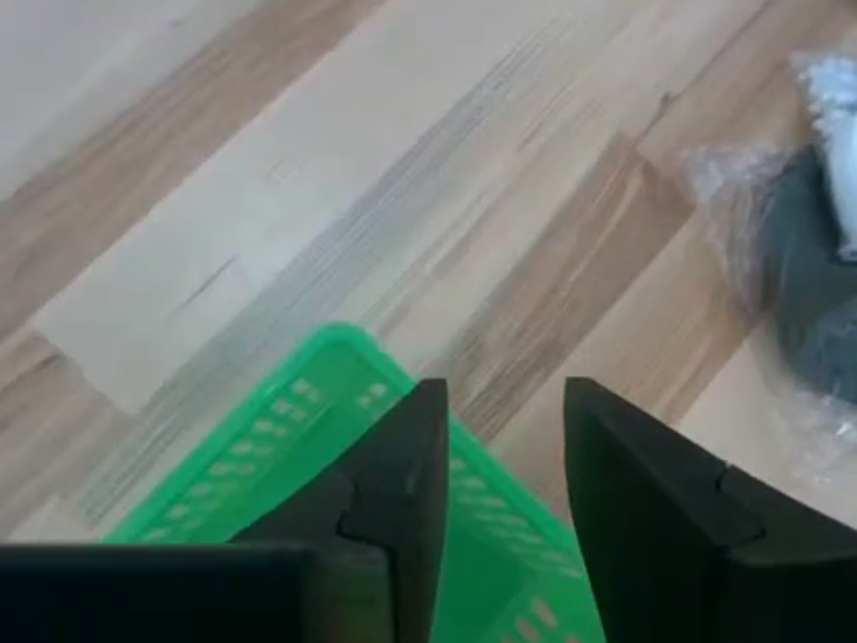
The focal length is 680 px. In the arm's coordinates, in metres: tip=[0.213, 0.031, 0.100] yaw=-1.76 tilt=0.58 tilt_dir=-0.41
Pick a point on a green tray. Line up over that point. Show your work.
Green tray: at (516, 610)
Where the gripper would land: (437, 424)
Offset right in the image ≈ 0.024 m
Offset up in the image ≈ -0.057 m
Image right, in the arm's axes = (cos(yaw), sin(yaw)) = (cos(-1.76), sin(-1.76)) = (-0.188, -0.982)
Image up, in the arm's axes = (-sin(yaw), cos(yaw)) = (0.982, -0.188)
Move = offset right × image right + offset up × image up = 0.024 × (-0.188, -0.982) + (-0.057) × (0.982, -0.188) = (-0.060, -0.013) m
Target = tip + move = (0.213, 0.031) + (-0.060, -0.013) = (0.153, 0.018) m
Distance to move = √((-0.060)² + (-0.013)²) = 0.061 m
Lined up already (within 0.02 m)? 0.061 ≥ 0.02, so no
